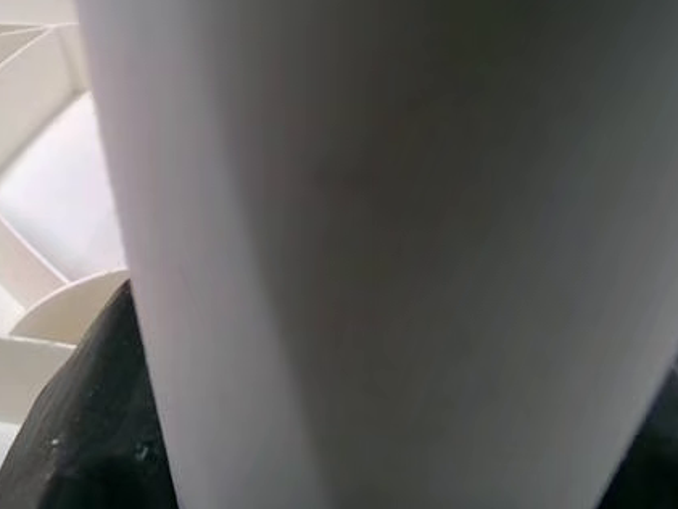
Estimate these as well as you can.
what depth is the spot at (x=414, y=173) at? 5.0 centimeters
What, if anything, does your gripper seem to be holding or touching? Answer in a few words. Possibly a smooth, pale grey object; contact unclear
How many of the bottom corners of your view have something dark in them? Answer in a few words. Two of them
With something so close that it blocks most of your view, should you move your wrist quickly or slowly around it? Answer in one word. Slowly
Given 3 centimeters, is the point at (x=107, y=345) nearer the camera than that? nope
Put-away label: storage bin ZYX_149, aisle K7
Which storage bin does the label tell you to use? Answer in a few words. Bin ZYX_149
